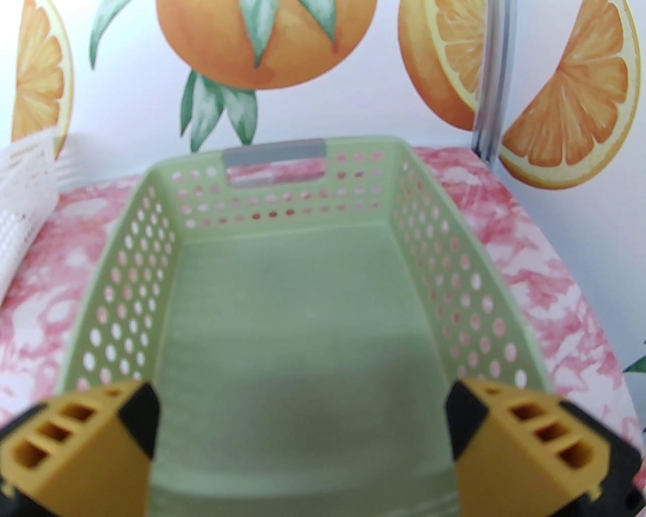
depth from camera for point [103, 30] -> 11.8 inches.
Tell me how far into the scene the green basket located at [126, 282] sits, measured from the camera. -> 7.4 inches.
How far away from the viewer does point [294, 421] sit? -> 6.9 inches.
